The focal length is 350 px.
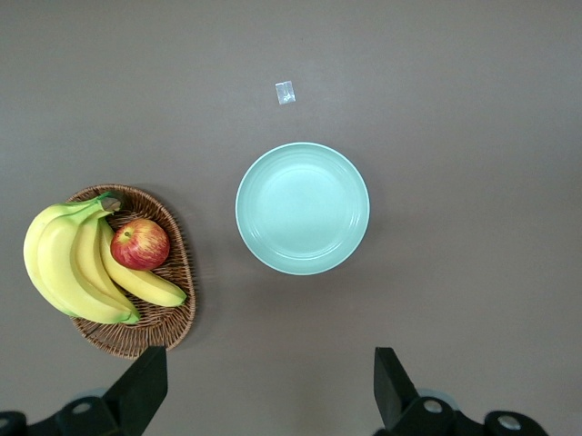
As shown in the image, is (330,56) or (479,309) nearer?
(330,56)

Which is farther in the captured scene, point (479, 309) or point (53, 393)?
point (53, 393)

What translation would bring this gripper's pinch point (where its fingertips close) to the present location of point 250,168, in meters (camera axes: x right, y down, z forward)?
(-0.052, -0.139, 0.342)

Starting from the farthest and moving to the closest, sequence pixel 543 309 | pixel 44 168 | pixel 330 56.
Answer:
pixel 543 309 > pixel 44 168 > pixel 330 56

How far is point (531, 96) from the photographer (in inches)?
19.97

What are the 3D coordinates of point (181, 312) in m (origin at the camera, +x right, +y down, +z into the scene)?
(-0.176, 0.143, 0.550)

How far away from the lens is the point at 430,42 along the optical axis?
0.49 m

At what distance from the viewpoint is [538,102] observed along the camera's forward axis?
1.669ft

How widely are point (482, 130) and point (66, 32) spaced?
0.62 m

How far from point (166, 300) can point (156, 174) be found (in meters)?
0.19

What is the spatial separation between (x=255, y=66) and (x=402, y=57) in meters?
0.21

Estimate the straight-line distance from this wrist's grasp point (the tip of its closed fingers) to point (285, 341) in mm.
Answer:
437

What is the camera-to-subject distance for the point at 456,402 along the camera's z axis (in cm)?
59.7

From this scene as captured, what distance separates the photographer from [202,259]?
21.87 inches

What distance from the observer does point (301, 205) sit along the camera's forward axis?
0.54 m

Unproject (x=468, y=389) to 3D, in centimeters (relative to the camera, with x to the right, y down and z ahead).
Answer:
(29.7, 28.4, 59.2)

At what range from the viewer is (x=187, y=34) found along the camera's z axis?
495 millimetres

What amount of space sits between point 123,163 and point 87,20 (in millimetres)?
202

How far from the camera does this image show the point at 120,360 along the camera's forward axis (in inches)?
23.22

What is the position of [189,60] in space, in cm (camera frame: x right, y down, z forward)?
(-14.9, -23.2, 50.2)

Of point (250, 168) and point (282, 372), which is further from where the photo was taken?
point (282, 372)

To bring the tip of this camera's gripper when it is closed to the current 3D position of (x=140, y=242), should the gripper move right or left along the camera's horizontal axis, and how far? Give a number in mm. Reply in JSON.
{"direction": "left", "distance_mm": 198}

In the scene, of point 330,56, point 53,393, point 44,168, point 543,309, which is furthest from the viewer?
point 53,393

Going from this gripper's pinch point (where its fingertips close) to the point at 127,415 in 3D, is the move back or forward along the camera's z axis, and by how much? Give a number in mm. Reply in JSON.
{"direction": "back", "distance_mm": 49}

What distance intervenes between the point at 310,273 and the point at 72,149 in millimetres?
405

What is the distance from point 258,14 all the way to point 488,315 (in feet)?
1.90

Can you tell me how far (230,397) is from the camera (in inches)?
23.66
